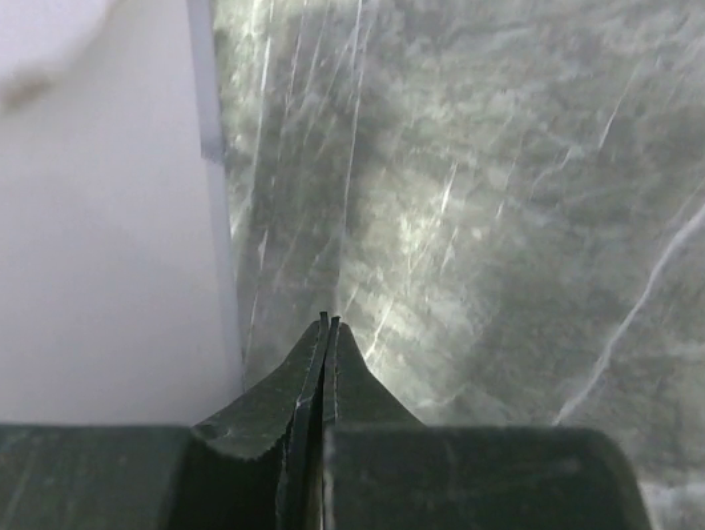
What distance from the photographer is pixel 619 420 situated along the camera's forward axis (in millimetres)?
129

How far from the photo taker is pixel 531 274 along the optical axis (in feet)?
0.499

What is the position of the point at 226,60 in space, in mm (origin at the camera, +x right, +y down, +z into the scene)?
(-89, -145, 370)

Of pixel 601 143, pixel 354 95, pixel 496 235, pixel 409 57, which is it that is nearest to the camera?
pixel 601 143

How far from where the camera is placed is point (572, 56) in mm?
142

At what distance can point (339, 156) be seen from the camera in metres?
0.242

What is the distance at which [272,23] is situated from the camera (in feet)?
1.003

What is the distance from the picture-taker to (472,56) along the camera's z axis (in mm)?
173

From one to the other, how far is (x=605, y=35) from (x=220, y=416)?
0.130 metres

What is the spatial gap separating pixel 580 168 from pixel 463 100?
0.052 meters

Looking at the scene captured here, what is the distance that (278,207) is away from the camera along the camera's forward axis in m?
0.294

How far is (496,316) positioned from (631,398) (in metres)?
0.046

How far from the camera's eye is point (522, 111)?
155 mm

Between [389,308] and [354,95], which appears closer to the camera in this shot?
[389,308]

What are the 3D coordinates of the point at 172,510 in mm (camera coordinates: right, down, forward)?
(-11, 15, 32)

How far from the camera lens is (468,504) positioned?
0.100ft

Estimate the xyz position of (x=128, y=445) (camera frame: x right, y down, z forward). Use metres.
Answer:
(-0.014, 0.012, 0.033)

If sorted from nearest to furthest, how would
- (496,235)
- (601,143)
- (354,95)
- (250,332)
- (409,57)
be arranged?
(601,143) → (496,235) → (409,57) → (354,95) → (250,332)

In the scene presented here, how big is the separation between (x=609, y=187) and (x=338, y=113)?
0.140 meters

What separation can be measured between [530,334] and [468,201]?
0.048 m

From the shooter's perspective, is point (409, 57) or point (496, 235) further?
point (409, 57)

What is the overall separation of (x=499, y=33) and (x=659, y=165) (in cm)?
6.9

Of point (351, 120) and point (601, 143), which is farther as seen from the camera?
point (351, 120)
